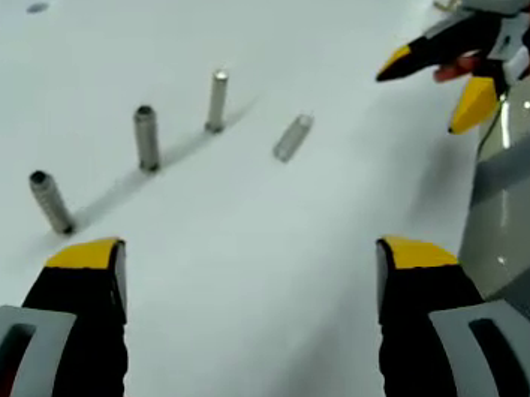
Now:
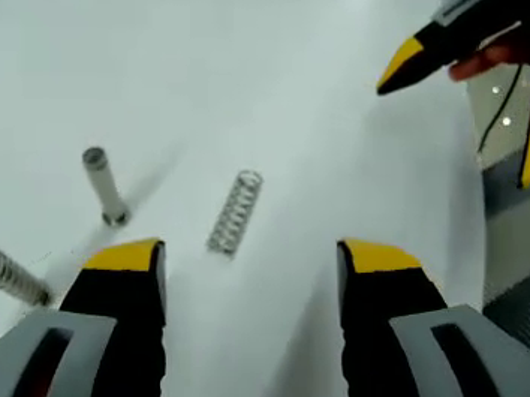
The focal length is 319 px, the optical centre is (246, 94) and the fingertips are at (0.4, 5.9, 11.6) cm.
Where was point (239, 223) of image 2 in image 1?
[293, 145]
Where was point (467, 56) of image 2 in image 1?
[448, 63]
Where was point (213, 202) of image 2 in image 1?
[277, 132]
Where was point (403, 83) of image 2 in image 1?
[394, 75]
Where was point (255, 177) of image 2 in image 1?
[307, 121]
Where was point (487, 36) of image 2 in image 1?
[466, 51]
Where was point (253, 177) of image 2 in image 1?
[306, 120]
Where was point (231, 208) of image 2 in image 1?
[289, 135]
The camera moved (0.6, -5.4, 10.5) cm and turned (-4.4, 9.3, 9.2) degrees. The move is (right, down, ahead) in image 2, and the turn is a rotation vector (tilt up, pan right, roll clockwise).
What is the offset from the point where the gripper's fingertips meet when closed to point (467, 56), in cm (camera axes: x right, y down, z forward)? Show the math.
Match in image 1: (448, 63)
Lens distortion: too large to triangulate
Depth by eye ≈ 19.9 cm
Right of the camera ≈ 16.9 cm
Down from the camera ≈ -2.9 cm
From the fingertips = (right, down, depth) - fingertips = (16.9, -2.9, 19.9) - (0.4, 5.9, 11.6) = (16.5, -8.8, 8.3) cm
Would the fingertips close on that exact spot? no
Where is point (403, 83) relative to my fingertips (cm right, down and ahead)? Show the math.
Match in image 1: (394, 75)
Lens distortion: too large to triangulate
Depth by eye ≈ 21.0 cm
Right of the camera ≈ 11.3 cm
Down from the camera ≈ -0.8 cm
From the fingertips = (right, down, depth) - fingertips = (11.3, -0.8, 21.0) - (0.4, 5.9, 11.6) = (10.9, -6.7, 9.4) cm
Would the fingertips close on that exact spot? no
